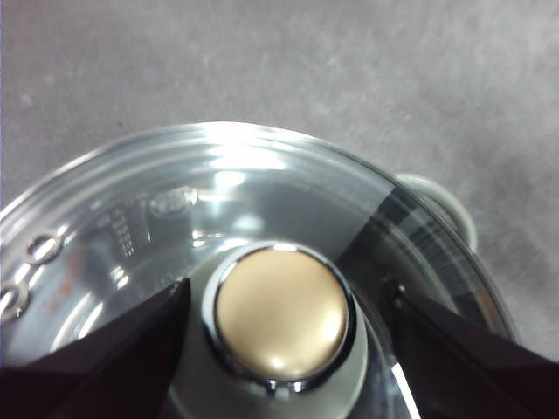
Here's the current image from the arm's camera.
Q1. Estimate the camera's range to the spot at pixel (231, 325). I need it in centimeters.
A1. 10.6

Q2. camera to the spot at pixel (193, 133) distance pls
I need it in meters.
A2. 0.206

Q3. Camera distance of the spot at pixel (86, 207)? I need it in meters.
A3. 0.182

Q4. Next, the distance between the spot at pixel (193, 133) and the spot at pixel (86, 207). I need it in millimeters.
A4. 63

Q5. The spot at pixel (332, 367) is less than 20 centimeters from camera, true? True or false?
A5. true

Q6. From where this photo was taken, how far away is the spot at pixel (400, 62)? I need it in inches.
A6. 20.0

